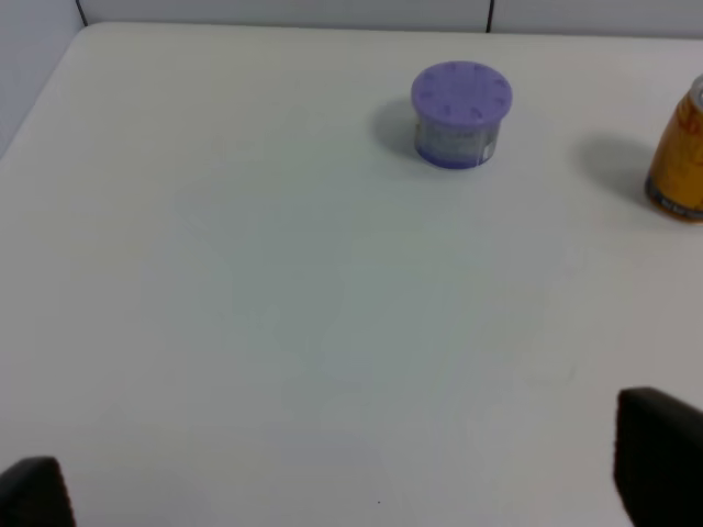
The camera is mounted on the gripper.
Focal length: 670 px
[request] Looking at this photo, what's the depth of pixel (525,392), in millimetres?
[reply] 415 millimetres
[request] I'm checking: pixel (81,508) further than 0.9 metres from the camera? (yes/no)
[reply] no
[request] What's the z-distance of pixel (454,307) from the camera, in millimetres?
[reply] 457 millimetres
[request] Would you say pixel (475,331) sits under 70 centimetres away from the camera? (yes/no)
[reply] yes
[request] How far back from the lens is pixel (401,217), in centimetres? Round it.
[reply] 51 centimetres
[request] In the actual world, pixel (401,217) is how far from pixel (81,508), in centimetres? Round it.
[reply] 29 centimetres
